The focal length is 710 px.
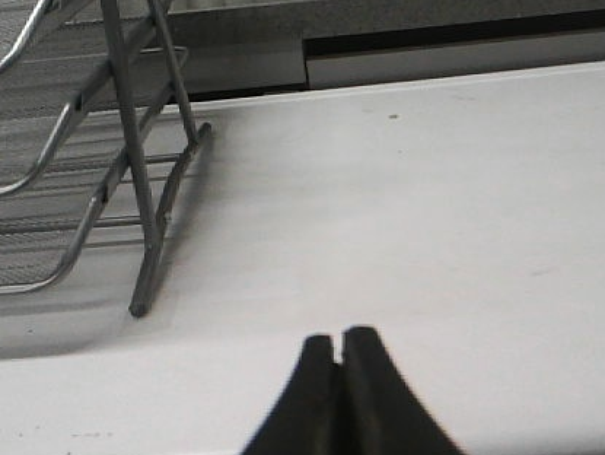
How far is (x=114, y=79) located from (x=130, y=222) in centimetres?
11.1

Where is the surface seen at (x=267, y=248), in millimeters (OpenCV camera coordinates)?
(-23, 14, 480)

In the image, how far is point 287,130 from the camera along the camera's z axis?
653 millimetres

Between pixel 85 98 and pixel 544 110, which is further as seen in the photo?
pixel 544 110

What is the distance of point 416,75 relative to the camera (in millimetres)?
709

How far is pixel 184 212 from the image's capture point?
538 millimetres

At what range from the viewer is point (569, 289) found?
399mm

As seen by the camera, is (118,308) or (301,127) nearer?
(118,308)

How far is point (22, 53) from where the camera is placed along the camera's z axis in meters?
0.353

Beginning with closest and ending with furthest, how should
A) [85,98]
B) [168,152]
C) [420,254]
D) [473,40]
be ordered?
[85,98] → [420,254] → [168,152] → [473,40]

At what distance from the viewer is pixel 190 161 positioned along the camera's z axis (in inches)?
22.85

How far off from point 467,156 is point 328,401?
0.497m

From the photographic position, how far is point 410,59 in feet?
2.301

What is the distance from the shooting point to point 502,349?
36.5 cm

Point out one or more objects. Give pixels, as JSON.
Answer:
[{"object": "rack", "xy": [47, 105]}]

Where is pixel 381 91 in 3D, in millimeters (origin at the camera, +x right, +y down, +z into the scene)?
(80, -139, 717)

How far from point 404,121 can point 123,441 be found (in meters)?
0.396

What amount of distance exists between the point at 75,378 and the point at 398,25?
44.8cm
